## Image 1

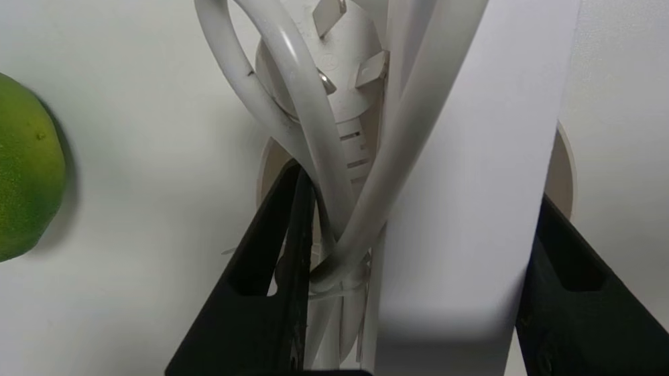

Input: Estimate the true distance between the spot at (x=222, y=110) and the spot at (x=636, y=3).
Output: 8 inches
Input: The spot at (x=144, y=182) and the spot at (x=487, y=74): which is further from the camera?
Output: the spot at (x=144, y=182)
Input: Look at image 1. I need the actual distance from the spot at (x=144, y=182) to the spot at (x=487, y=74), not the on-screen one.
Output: 8 inches
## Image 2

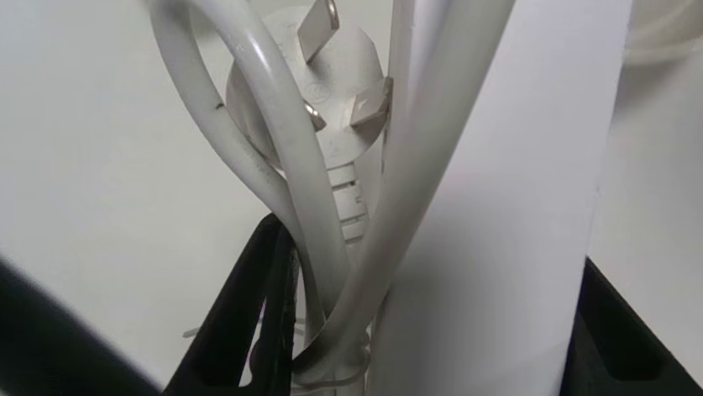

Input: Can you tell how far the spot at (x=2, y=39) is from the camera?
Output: 13 inches
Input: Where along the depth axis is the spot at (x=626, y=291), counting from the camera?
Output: 10 inches
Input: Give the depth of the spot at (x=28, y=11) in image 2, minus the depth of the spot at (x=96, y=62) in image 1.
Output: 4 inches
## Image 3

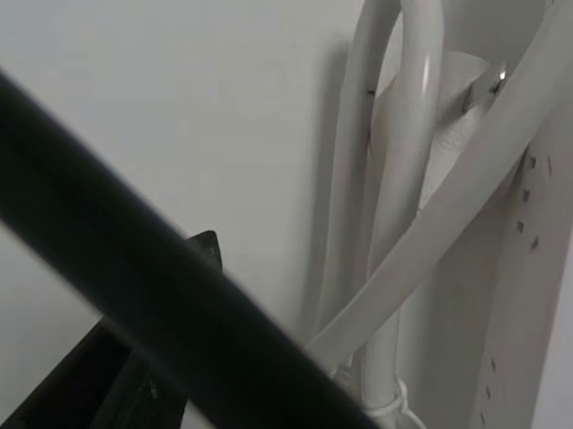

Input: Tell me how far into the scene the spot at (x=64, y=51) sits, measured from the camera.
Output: 6 inches
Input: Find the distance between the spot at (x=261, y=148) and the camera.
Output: 6 inches
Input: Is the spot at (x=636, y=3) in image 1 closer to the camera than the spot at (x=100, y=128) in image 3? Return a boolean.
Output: false
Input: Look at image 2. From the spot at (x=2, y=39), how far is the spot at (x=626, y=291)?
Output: 15 inches
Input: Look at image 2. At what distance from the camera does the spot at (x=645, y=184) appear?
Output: 10 inches
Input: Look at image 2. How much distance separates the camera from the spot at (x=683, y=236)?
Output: 10 inches
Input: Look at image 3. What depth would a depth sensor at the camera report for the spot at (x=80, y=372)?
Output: 3 inches
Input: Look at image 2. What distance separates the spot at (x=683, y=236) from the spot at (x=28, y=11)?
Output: 15 inches
